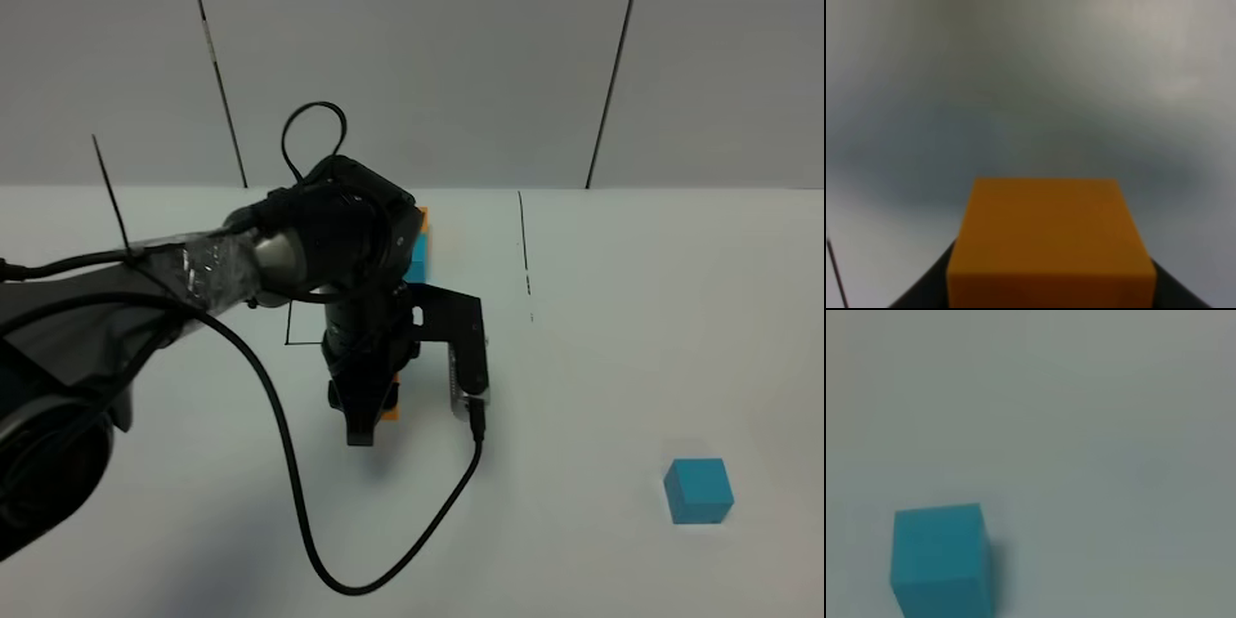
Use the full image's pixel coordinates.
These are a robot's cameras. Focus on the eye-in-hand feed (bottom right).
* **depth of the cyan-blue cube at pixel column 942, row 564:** 38.8 centimeters
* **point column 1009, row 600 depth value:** 41.7 centimeters
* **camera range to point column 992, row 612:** 40.9 centimeters
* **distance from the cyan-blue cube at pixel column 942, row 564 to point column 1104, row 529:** 9.0 centimeters
